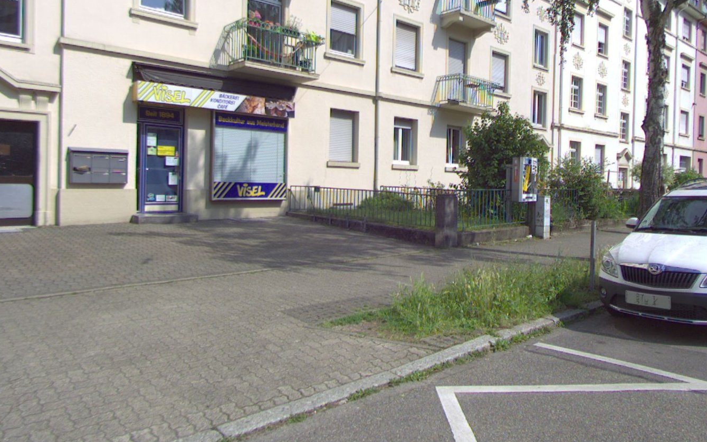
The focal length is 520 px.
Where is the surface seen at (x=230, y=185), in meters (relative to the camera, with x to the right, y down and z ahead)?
(-3.22, -0.89, 13.81)

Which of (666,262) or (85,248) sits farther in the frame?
(85,248)

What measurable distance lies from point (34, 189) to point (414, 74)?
1204 centimetres

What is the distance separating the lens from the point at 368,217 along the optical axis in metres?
12.9

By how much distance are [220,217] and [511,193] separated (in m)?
7.46

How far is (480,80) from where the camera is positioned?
20719mm

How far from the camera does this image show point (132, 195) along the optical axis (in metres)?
15.0

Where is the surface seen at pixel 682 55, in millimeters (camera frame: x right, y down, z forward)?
(23114, -11125, 35375)

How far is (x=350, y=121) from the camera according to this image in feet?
55.1

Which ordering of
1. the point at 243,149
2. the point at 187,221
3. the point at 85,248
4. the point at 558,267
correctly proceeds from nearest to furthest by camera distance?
the point at 558,267, the point at 85,248, the point at 187,221, the point at 243,149

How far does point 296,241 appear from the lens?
35.4 feet

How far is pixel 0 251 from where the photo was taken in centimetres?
863

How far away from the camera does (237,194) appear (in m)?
13.9

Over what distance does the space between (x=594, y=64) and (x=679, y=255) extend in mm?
25108

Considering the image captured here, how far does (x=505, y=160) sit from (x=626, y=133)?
21542 mm

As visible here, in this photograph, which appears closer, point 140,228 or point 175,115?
point 140,228

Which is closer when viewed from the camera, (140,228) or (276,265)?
(276,265)

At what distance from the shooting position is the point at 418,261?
9180 mm

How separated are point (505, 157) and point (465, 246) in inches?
158

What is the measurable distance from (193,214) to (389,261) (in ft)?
20.3

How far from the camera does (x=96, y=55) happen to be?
460 inches

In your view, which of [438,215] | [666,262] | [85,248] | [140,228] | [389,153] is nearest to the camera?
[666,262]

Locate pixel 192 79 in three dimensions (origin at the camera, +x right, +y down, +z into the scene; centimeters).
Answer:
(-398, -336, 1288)
